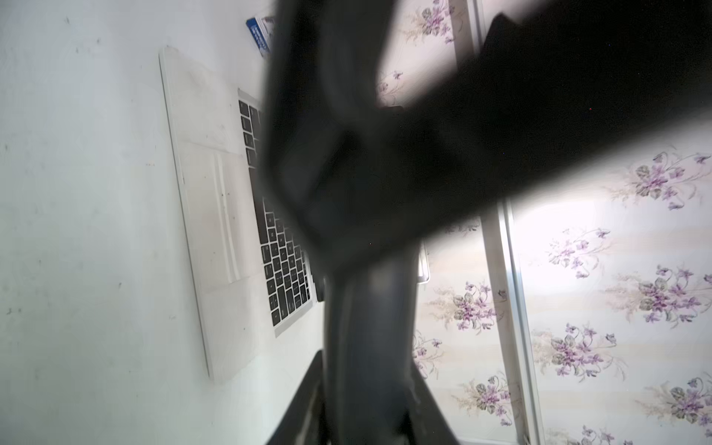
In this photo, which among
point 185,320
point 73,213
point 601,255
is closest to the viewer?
point 73,213

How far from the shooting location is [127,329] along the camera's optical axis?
181 millimetres

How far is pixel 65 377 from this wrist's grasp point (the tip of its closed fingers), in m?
0.188

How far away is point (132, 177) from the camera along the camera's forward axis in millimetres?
197

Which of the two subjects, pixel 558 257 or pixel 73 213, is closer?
pixel 73 213

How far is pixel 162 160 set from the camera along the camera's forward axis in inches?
8.71

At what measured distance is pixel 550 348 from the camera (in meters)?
0.580

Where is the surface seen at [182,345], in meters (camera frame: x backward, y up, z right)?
(-0.216, -0.101, -0.153)

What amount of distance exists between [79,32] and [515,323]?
774 millimetres

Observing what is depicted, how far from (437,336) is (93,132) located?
0.704 m

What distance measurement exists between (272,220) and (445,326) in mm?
519

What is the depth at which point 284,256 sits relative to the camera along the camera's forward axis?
0.370m

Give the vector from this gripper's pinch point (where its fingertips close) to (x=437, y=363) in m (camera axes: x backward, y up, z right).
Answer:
(-0.560, -0.299, 0.206)

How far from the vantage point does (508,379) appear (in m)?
0.609

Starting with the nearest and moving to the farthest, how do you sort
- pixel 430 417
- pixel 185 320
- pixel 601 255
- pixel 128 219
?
pixel 430 417 < pixel 128 219 < pixel 185 320 < pixel 601 255

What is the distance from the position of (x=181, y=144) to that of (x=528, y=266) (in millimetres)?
686

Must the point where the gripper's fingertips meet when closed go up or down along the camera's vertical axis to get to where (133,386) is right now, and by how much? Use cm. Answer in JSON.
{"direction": "down", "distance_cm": 6.1}

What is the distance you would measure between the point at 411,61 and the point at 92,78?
654 millimetres

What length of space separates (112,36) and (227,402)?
0.317 m

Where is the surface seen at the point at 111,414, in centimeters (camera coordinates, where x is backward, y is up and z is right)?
(-16.6, -12.0, -16.5)

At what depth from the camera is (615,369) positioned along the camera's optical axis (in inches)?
21.61

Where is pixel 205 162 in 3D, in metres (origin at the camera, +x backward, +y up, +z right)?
(-0.261, 0.058, -0.161)

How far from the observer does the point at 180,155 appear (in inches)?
9.31

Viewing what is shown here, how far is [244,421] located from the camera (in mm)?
267

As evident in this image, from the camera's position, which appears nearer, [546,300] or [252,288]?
[252,288]

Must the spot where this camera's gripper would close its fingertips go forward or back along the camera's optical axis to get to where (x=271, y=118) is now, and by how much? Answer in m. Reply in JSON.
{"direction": "back", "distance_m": 0.032}

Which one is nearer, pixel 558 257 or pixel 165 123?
pixel 165 123
